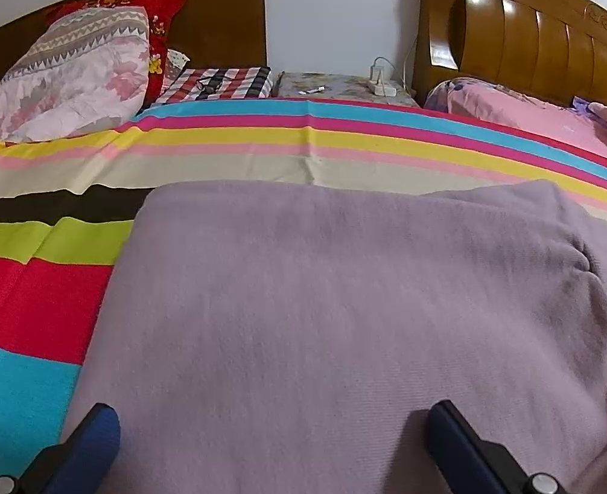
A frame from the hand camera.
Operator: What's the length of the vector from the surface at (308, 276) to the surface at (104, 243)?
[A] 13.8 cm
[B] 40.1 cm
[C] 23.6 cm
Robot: [A]
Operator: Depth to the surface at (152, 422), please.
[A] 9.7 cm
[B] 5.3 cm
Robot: [A]
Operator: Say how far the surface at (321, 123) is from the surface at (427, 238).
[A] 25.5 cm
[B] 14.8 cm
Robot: [A]
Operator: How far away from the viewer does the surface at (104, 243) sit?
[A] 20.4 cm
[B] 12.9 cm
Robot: [A]
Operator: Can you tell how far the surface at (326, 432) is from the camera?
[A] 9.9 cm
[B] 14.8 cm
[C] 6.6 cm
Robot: [A]
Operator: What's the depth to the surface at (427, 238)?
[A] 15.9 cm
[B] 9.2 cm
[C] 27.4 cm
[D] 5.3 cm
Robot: [A]
